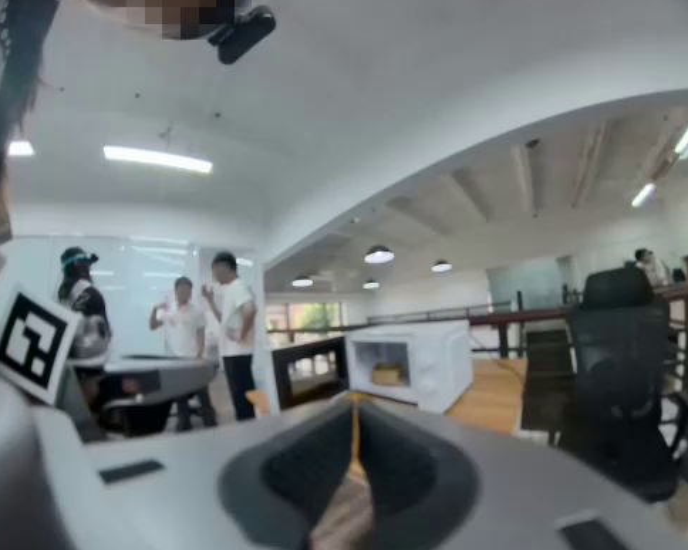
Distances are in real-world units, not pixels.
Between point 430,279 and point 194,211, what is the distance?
19.448 feet

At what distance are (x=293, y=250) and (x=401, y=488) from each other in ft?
10.28

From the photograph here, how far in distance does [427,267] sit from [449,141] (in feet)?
17.10

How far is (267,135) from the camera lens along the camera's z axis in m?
2.76

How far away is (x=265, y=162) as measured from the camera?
10.664 feet

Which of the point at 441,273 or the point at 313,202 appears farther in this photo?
the point at 441,273

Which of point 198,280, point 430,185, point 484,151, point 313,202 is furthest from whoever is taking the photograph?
point 430,185

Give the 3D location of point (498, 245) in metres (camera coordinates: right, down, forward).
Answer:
(4.074, -0.864, 4.894)

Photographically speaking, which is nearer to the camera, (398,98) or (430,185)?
(398,98)

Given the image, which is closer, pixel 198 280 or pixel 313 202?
pixel 313 202

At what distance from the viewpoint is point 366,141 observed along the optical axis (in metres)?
1.95

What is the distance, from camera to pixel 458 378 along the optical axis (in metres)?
0.60

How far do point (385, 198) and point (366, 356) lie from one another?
59.08 inches

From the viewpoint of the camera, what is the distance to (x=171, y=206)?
2813 mm

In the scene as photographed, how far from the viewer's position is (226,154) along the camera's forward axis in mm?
2895

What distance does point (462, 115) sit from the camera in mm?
1244

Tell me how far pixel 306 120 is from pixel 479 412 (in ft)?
11.23

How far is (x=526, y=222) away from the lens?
172.88 inches

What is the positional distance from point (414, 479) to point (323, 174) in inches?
108.23

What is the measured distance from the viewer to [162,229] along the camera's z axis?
8.842 ft

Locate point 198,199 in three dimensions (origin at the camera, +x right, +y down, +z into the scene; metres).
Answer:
(-2.379, -1.263, 3.080)

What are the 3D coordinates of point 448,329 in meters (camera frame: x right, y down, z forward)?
(0.333, 0.169, 0.620)

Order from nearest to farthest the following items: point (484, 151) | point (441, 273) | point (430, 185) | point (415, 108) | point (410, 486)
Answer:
point (410, 486)
point (484, 151)
point (415, 108)
point (430, 185)
point (441, 273)
